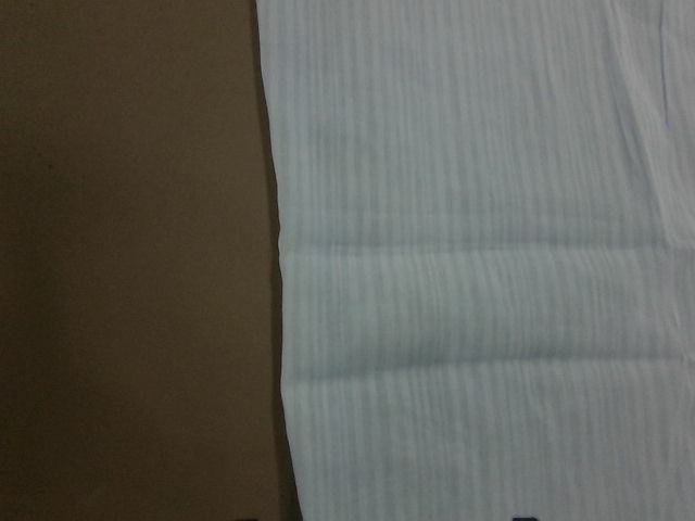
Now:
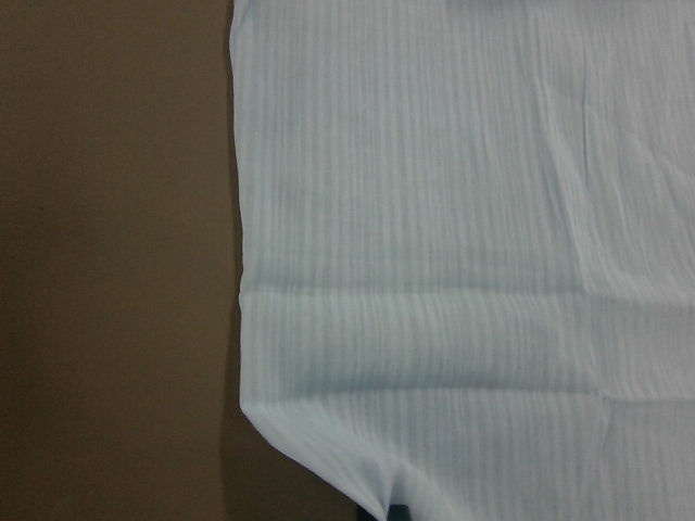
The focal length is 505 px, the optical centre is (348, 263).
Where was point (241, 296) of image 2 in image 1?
[281, 259]
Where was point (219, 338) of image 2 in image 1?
[257, 307]
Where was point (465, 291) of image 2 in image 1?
[532, 247]
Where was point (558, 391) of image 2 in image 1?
[639, 357]
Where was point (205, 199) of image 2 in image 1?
[233, 149]
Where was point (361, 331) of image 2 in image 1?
[416, 296]
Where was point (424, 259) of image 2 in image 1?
[484, 212]
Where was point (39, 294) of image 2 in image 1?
[53, 263]
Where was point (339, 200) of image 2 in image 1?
[385, 146]
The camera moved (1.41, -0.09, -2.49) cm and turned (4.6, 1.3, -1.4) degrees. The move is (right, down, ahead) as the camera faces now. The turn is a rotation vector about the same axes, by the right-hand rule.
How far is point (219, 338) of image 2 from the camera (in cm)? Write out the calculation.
In image 1: (257, 307)
Lens distortion: small
Without the rotation = (257, 307) rotated by (-4.6, -1.3, 1.4) degrees = (243, 346)
Disparity in x = 243 − 219 = 24 px
Pixels from centre = 243 − 348 = -105 px
Depth = (focal length × move right − pixels from centre × move ahead) / disparity = (505 × 1.41 − (-105) × (-2.49)) / 24 = (712.05 − 261.45) / 24 = 450.6 / 24 = 18.8 cm
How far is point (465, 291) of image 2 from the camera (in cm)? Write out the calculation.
In image 1: (532, 247)
Lens distortion: small
Without the rotation = (532, 247) rotated by (-4.6, -1.3, 1.4) degrees = (519, 292)
Disparity in x = 519 − 465 = 54 px
Pixels from centre = 519 − 348 = 171 px
Depth = (focal length × move right − pixels from centre × move ahead) / disparity = (505 × 1.41 − 171 × (-2.49)) / 54 = (712.05 − (-425.79)) / 54 = 1137.84 / 54 = 21.1 cm
